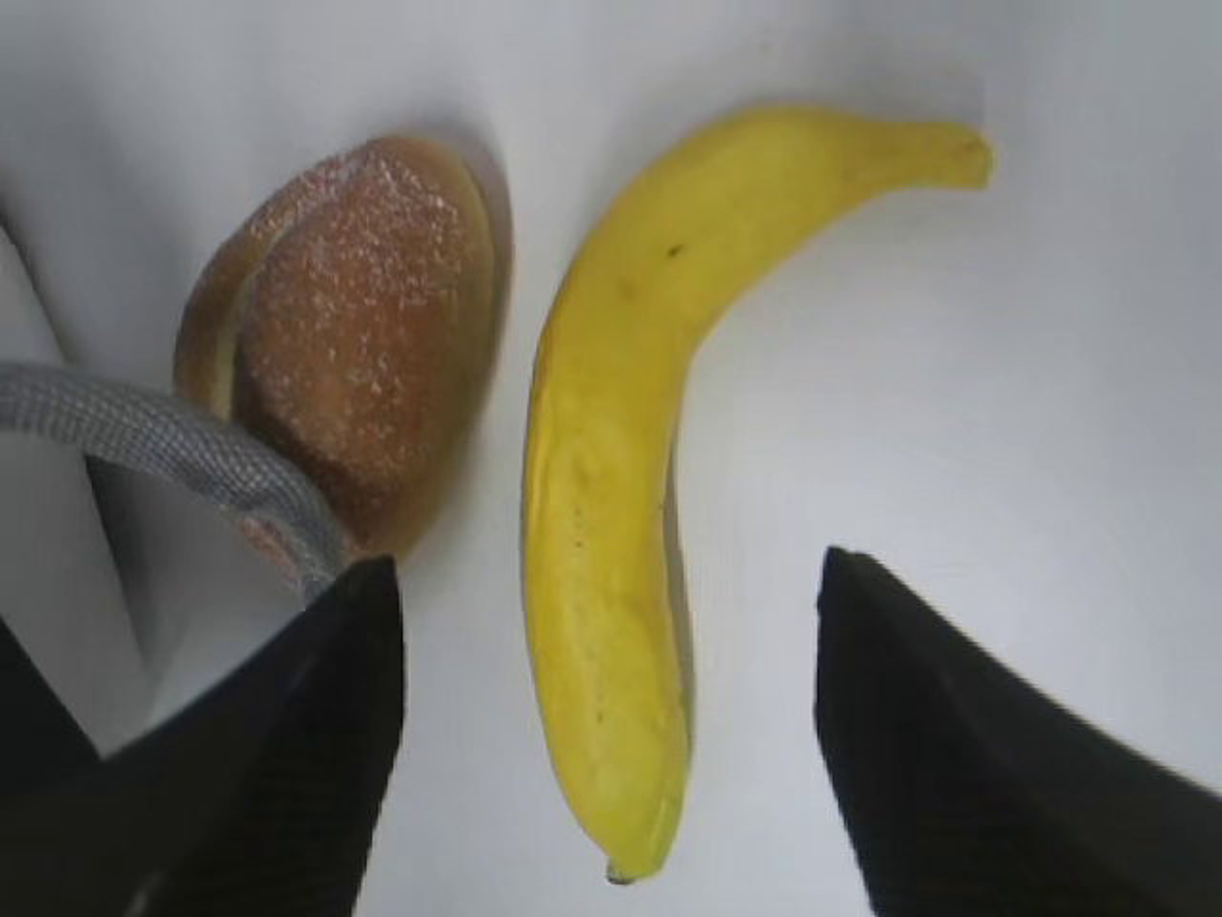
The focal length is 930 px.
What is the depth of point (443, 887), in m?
0.288
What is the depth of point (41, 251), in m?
0.307
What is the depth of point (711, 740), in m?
0.253
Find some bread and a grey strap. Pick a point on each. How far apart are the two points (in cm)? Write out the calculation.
Bread: at (337, 333), depth ≈ 20.3 cm
Grey strap: at (155, 434), depth ≈ 18.6 cm
Difference in the image plane ≈ 3.7 cm
Depth difference = 20.3 - 18.6 = 1.7 cm
Straight-line distance = √(difference in the image plane² + depth difference²) = √(3.7² + 1.7²) = 4.1 cm
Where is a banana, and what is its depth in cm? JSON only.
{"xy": [701, 224], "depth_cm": 20.6}
